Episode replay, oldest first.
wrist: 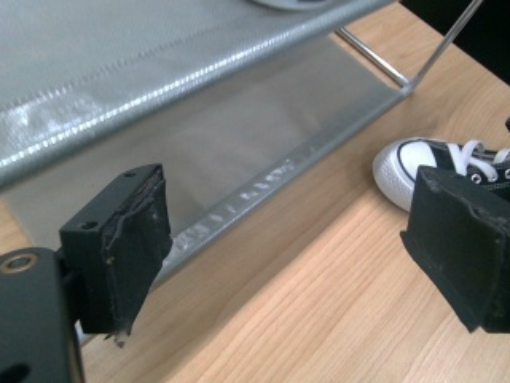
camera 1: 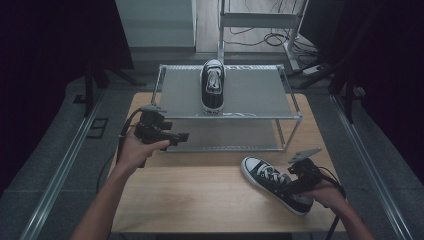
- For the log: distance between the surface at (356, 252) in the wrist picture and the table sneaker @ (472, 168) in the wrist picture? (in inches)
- They're about 5.2 inches apart.
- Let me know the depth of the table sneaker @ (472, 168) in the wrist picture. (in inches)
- Maybe 12.3 inches.
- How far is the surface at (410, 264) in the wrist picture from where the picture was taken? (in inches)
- 12.8 inches, roughly.
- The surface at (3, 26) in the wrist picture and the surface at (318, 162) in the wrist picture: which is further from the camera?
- That would be the surface at (318, 162) in the wrist picture.
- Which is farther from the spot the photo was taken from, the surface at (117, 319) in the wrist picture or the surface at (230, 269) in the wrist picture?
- The surface at (230, 269) in the wrist picture, it's more distant.
